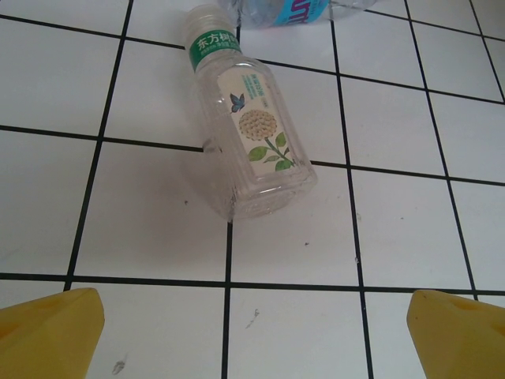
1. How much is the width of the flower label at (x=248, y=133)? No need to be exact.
1 inch.
